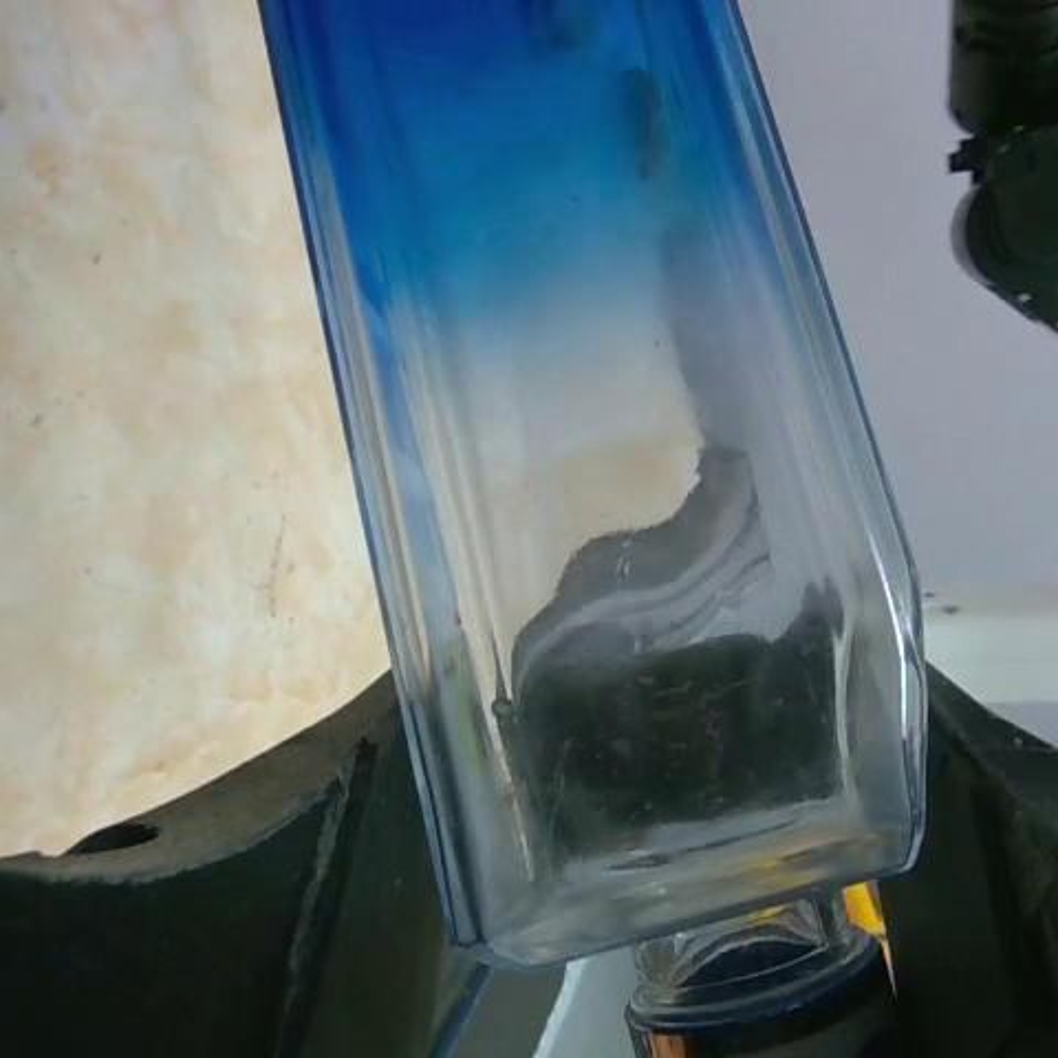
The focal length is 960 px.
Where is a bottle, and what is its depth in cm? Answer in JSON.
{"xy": [642, 567], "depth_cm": 10.0}
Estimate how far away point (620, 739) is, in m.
0.10
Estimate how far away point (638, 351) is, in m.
0.10
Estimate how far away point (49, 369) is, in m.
0.22
